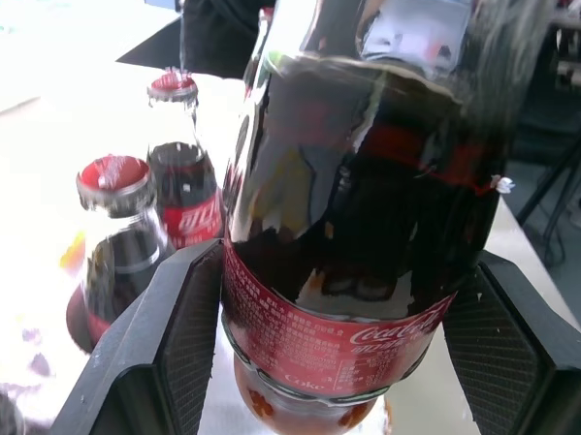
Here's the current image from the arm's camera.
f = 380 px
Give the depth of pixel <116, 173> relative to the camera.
Maybe 14.1 cm.
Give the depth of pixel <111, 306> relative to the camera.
Maybe 15.8 cm.
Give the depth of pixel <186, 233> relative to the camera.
Maybe 22.2 cm.
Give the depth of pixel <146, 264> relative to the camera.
Maybe 15.8 cm.
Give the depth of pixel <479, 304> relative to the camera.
Maybe 7.4 cm.
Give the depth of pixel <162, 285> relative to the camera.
Maybe 7.0 cm.
